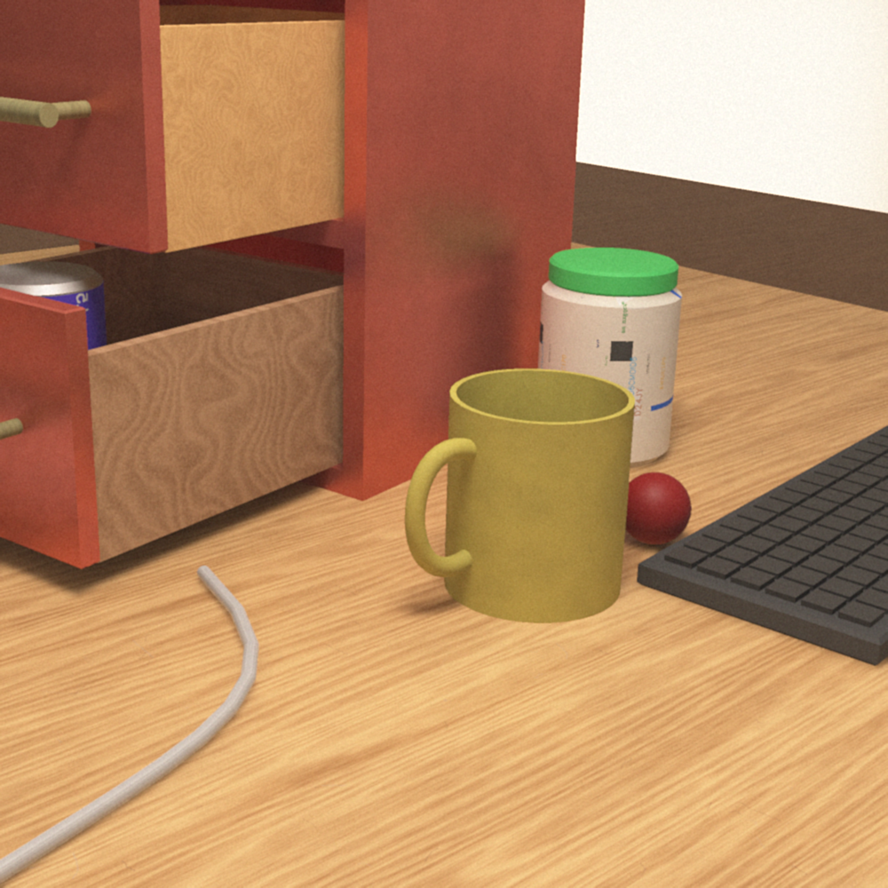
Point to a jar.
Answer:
(617, 330)

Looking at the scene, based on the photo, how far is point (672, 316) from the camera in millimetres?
856

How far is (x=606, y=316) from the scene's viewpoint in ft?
2.752

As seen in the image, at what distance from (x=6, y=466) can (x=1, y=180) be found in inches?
5.93

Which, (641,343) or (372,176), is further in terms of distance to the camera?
(641,343)

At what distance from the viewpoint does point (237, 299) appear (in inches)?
34.80

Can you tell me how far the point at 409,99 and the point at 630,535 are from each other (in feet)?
0.889

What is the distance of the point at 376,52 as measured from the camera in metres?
0.735

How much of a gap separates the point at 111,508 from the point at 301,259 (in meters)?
0.419

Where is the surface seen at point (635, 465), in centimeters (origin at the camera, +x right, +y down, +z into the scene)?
(12.1, 1.4, 87.9)

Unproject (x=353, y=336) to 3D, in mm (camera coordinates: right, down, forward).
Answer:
(-51, -61, 785)

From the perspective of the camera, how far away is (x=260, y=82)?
70.5 cm

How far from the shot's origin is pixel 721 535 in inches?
29.01

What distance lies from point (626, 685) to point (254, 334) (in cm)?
27.7

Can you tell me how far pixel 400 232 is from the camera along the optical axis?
2.578ft

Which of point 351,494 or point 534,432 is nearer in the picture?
point 534,432

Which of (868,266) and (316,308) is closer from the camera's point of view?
(316,308)

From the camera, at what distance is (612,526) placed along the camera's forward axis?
2.204ft
